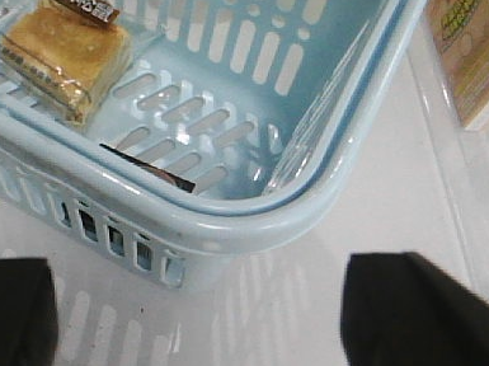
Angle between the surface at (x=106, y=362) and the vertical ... 90°
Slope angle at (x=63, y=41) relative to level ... 4°
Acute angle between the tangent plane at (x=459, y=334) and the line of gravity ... 4°
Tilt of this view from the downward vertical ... 29°
